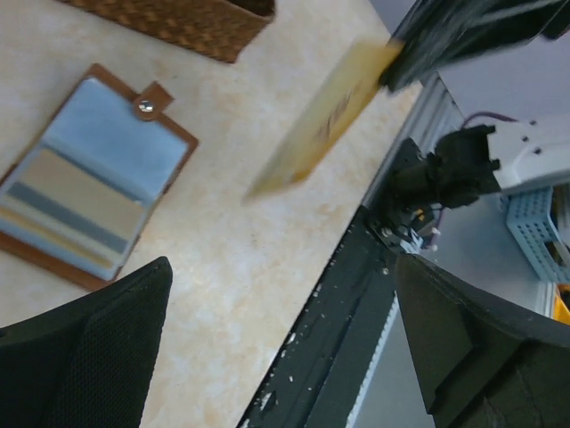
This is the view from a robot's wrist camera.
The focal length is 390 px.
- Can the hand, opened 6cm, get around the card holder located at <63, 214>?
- No
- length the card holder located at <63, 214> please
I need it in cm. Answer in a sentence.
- In real life, the card holder located at <63, 214> is about 16.9cm long.
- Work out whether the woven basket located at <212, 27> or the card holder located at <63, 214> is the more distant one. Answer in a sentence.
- From the camera's viewpoint, the farther of the woven basket located at <212, 27> and the card holder located at <63, 214> is the woven basket.
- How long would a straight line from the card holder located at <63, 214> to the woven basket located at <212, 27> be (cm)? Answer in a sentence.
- The actual distance between the card holder located at <63, 214> and the woven basket located at <212, 27> is close to 22.2cm.
